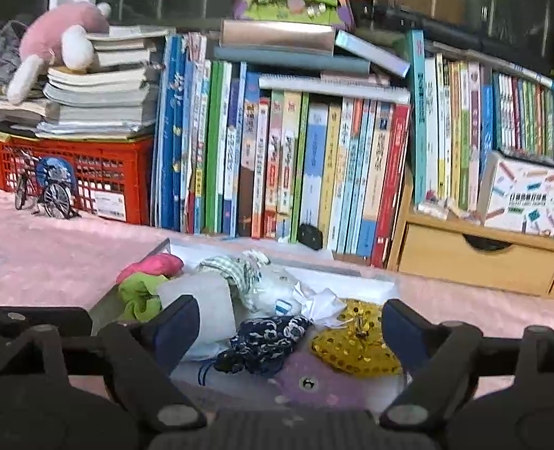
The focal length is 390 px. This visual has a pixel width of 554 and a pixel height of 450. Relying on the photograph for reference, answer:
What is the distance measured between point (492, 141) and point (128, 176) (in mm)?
534

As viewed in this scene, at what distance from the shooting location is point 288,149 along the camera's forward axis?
1.792ft

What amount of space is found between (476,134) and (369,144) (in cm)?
15.8

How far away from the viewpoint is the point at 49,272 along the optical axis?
0.449 metres

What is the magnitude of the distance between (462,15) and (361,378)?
0.671m

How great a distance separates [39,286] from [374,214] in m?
0.462

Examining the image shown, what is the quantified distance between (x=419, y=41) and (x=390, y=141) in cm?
14.2

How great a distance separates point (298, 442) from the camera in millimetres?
52

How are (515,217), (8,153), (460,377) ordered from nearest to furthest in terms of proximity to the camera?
1. (460,377)
2. (515,217)
3. (8,153)

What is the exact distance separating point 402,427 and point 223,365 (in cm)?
28.2

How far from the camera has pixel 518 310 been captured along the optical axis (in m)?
0.446

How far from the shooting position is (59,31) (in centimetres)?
50.8

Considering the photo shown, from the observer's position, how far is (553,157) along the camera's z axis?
0.471 m

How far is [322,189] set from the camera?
1.877ft

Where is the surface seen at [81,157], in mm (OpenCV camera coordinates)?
(-314, -105, 568)

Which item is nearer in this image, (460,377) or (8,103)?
(460,377)

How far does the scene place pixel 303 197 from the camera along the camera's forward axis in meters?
0.583

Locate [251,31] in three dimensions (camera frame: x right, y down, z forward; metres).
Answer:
(-0.037, -0.269, 0.502)

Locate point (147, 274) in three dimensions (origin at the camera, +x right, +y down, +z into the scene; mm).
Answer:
(-126, 48, 368)

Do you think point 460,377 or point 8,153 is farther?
point 8,153

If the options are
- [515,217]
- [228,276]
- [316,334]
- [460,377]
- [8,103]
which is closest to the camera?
[460,377]

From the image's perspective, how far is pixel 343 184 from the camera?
1.820 ft

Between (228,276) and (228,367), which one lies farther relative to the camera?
(228,276)
